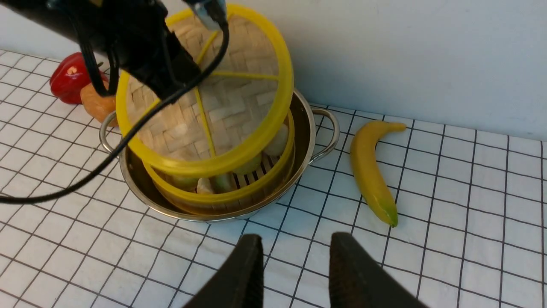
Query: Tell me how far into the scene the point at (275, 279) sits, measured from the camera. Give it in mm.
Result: 503 millimetres from the camera.
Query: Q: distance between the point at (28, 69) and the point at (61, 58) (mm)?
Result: approx 65 millimetres
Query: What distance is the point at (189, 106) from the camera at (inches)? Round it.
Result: Roughly 18 inches.
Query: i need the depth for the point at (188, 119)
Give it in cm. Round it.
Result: It's about 44 centimetres away.
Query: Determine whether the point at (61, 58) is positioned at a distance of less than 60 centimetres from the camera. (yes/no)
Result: No
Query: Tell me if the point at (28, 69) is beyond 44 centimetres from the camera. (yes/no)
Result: Yes
